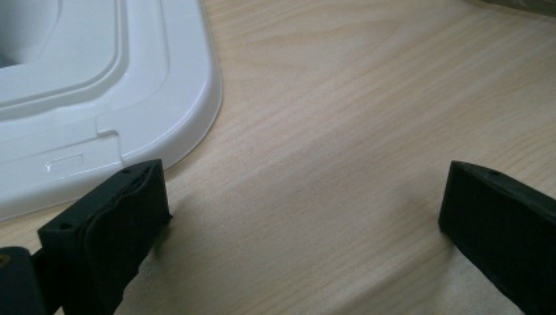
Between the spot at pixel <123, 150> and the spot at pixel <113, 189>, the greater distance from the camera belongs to the spot at pixel <123, 150>.
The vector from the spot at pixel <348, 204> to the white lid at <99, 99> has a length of 4.1 inches.
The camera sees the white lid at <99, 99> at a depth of 4.4 inches.
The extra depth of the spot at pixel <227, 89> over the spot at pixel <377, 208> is 0.9 inches.
